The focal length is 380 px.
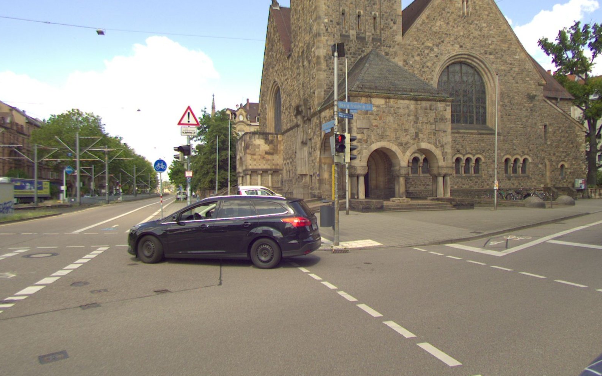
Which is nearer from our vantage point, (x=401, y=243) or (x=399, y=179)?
(x=401, y=243)

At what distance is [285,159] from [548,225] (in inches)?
939

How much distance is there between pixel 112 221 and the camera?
65.6 feet

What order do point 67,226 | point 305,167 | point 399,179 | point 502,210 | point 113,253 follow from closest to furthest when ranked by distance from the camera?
point 113,253 < point 67,226 < point 502,210 < point 399,179 < point 305,167

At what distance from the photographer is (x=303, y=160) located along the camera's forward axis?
29660 millimetres

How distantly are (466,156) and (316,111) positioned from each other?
14.5 meters

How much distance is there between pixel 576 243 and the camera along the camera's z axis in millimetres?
10370

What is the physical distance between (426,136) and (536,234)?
11.8 m

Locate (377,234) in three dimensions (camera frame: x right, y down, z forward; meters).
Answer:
(2.53, 1.48, 12.69)

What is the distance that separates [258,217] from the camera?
25.9 feet

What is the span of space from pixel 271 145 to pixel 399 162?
16.3 metres

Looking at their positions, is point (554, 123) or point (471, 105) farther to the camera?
point (554, 123)

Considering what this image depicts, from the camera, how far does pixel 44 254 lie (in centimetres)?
948

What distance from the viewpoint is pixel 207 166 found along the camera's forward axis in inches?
1915

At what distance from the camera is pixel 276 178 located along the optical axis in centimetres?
3716

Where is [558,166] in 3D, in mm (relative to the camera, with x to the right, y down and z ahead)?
(24958, -2005, 37303)

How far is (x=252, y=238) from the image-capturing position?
775 centimetres

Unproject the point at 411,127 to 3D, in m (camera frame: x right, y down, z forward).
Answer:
(6.74, -3.57, 23.15)

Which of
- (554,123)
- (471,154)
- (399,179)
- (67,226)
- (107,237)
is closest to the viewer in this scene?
(107,237)

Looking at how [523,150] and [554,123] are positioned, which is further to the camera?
[554,123]

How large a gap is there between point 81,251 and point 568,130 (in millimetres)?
43004

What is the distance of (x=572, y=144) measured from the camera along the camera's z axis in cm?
3781

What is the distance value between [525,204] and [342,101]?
19.0m
